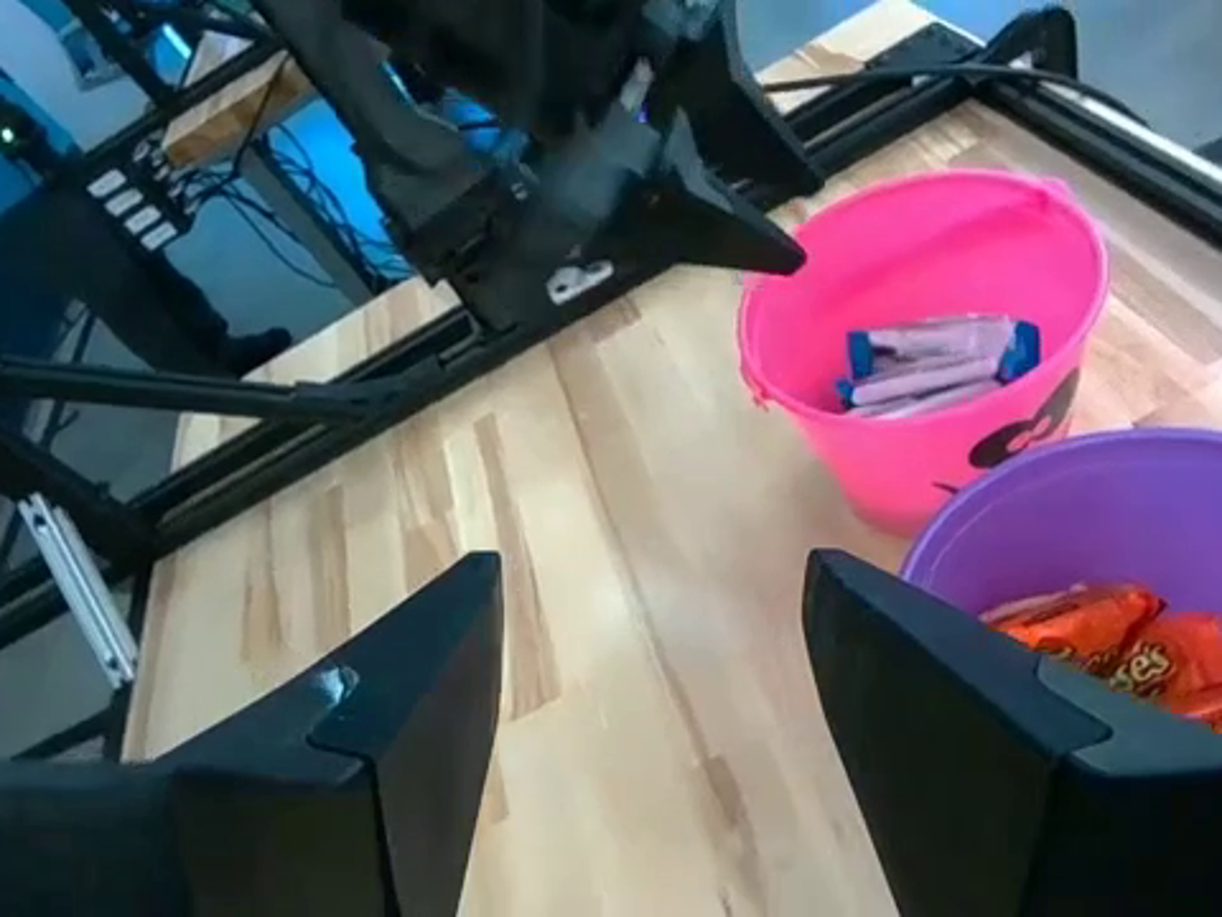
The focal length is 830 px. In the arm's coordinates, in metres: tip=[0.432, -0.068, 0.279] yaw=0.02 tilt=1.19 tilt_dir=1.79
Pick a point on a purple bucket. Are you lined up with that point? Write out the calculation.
Purple bucket: at (1202, 513)
Where the gripper would land if lowered straight down: below the image
Error right in the image ≈ 0.117 m
Error up in the image ≈ 0.113 m
Image right, in the arm's axes = (cos(yaw), sin(yaw)) = (cos(0.02), sin(0.02)) = (1.000, 0.020)
Image up, in the arm's axes = (-sin(yaw), cos(yaw)) = (-0.020, 1.000)
Move = error right · image right + error up · image up = 0.117 · (1.000, 0.020) + 0.113 · (-0.020, 1.000) = (0.115, 0.115) m
New position = tip + move = (0.432, -0.068) + (0.115, 0.115) = (0.547, 0.047) m
Distance to move = √(0.115² + 0.115²) = 0.163 m
Lined up (within 0.02 m)? 0.163 ≥ 0.02, so no
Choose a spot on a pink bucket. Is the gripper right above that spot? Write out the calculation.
Pink bucket: at (953, 243)
Where the gripper would land if lowered straight down: below the image
Error right in the image ≈ 0.090 m
Error up in the image ≈ 0.287 m
Image right, in the arm's axes = (cos(yaw), sin(yaw)) = (cos(0.02), sin(0.02)) = (1.000, 0.020)
Image up, in the arm's axes = (-sin(yaw), cos(yaw)) = (-0.020, 1.000)
Move = error right · image right + error up · image up = 0.090 · (1.000, 0.020) + 0.287 · (-0.020, 1.000) = (0.084, 0.289) m
New position = tip + move = (0.432, -0.068) + (0.084, 0.289) = (0.516, 0.221) m
Distance to move = √(0.084² + 0.289²) = 0.301 m
Lined up (within 0.02 m)? 0.301 ≥ 0.02, so no
